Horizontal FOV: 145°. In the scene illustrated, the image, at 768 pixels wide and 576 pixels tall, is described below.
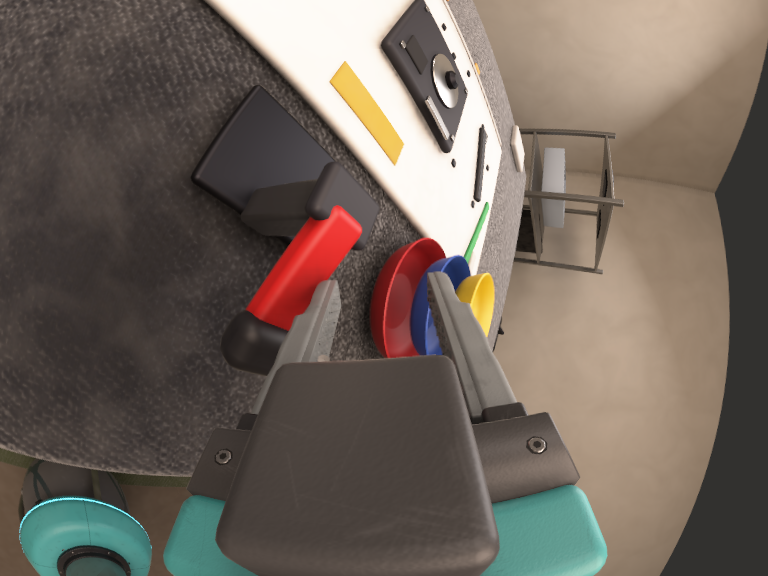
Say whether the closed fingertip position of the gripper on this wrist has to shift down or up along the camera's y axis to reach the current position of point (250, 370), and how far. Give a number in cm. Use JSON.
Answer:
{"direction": "down", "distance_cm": 4.5}

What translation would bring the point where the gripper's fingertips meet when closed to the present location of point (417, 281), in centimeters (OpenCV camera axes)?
(5.2, -1.1, 29.3)

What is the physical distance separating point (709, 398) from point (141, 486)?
3438 millimetres

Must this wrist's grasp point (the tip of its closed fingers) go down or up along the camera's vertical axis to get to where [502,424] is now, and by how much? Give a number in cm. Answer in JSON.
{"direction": "down", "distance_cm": 2.9}

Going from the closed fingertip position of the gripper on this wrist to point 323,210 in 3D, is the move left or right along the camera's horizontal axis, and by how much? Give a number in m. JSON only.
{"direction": "left", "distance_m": 0.030}

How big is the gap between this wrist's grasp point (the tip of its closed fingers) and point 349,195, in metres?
0.056

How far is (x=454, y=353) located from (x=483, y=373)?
14 millimetres

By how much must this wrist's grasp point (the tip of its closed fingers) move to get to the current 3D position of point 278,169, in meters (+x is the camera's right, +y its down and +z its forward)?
(-0.086, -0.098, 0.057)

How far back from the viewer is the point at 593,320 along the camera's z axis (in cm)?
204.0

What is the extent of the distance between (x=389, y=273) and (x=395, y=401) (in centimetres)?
30.4

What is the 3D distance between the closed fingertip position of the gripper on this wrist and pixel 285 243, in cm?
12.4

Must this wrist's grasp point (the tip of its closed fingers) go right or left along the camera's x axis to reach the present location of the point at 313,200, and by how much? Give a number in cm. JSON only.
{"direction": "left", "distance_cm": 3.5}

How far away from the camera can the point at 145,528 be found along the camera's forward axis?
0.627 m

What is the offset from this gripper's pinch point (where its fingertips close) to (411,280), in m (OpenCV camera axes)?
(0.041, -0.012, 0.283)

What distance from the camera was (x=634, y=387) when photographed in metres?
1.682

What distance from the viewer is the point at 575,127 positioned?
6.663 ft

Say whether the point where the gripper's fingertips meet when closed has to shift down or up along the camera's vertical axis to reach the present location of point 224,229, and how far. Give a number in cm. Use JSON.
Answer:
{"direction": "up", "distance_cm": 4.7}

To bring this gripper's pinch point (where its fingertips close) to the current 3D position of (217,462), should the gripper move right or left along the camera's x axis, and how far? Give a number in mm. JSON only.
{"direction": "left", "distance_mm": 36}

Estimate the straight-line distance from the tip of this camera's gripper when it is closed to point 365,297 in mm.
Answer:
212

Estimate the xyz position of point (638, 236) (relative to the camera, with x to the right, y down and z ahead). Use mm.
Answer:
(2266, -459, 2015)
